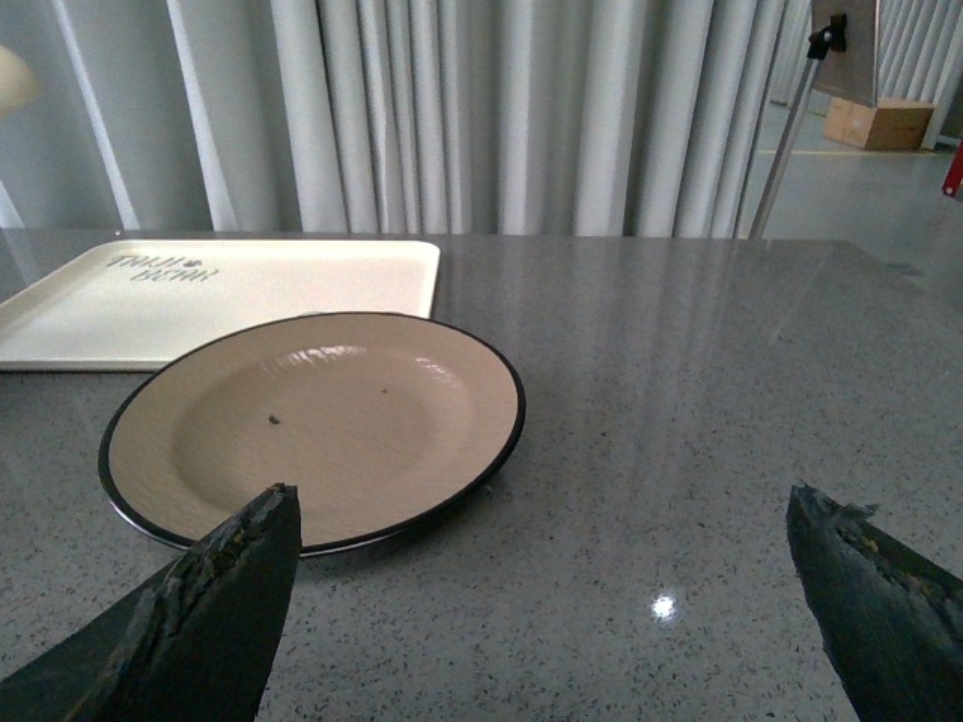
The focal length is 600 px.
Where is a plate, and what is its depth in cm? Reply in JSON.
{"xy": [385, 414], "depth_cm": 37.0}
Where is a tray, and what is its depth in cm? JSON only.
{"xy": [131, 304], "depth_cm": 55.2}
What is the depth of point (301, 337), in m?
0.408
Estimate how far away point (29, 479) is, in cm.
34.6
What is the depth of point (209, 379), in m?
0.365
